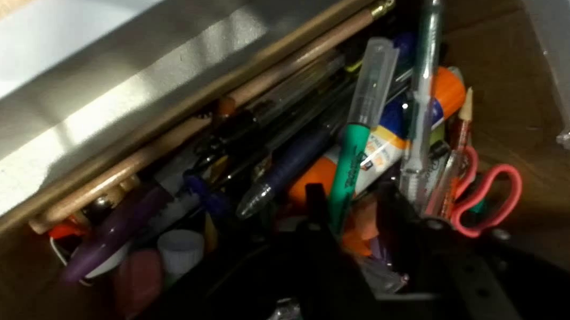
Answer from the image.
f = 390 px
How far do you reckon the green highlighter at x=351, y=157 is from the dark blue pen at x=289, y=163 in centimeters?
In the real scene, the green highlighter at x=351, y=157 and the dark blue pen at x=289, y=163 are separated by 2.7 centimeters, point to point.
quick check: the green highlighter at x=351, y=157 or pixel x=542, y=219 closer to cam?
Out of the green highlighter at x=351, y=157 and pixel x=542, y=219, closest to the camera is the green highlighter at x=351, y=157.
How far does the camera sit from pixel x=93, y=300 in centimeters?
The z-distance from the camera to pixel x=93, y=300 is 17.5 centimeters.
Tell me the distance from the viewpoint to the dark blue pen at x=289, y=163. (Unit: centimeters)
The picture puts the dark blue pen at x=289, y=163 at a depth of 17.0 centimeters.
